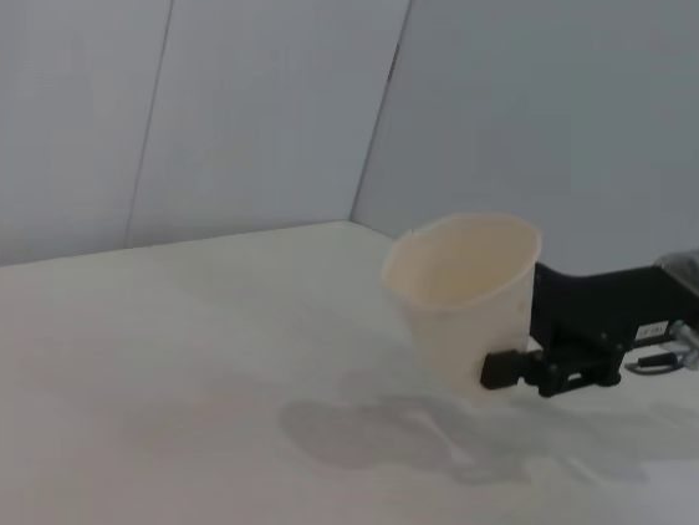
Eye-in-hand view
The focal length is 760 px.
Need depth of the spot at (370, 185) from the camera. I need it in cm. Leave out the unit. 96.0
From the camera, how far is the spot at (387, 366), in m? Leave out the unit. 0.549
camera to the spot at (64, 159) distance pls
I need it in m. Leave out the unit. 0.544
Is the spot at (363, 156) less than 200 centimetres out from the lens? Yep
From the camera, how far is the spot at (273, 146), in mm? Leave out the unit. 766
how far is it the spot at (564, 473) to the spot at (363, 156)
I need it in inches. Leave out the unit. 21.6
